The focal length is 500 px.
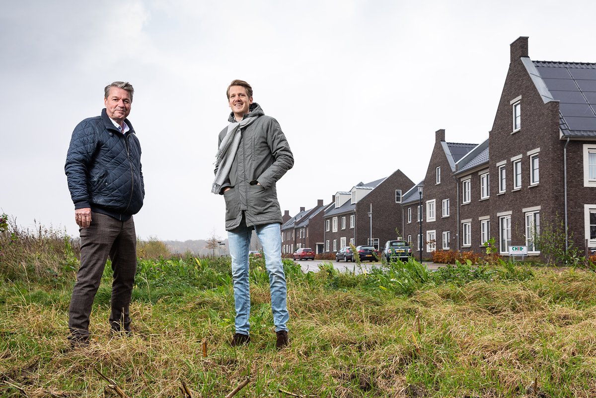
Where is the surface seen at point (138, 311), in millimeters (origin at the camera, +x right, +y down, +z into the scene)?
(-1645, 1163, 5121)

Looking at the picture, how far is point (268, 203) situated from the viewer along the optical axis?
3.94 meters

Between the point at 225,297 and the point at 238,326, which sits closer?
the point at 238,326

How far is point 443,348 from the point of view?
3.57m

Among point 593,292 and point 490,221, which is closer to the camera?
point 593,292

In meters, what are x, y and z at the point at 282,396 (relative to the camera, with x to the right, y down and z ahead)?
(-0.09, 1.11, 2.78)

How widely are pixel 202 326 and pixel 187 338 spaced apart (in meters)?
0.55

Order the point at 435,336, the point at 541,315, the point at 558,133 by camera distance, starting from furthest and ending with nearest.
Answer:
the point at 558,133, the point at 541,315, the point at 435,336

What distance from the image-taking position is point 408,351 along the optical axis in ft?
11.4

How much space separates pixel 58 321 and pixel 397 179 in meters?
50.1

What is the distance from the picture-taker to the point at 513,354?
340 cm

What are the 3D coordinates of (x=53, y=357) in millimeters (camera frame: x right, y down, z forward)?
(-1699, 1101, 3449)

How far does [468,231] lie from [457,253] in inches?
101

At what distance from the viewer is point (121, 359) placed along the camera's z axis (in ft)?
10.9

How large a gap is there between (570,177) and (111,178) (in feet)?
71.3

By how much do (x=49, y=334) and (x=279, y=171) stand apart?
2440mm

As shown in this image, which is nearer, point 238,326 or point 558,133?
point 238,326

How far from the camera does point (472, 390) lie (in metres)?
2.90

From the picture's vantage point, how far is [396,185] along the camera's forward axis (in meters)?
53.0

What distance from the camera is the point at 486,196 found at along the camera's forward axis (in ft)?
93.4

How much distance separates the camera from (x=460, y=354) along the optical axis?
344 cm

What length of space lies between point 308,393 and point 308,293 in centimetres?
330

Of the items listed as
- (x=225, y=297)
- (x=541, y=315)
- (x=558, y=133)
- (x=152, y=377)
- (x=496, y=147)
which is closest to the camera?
(x=152, y=377)
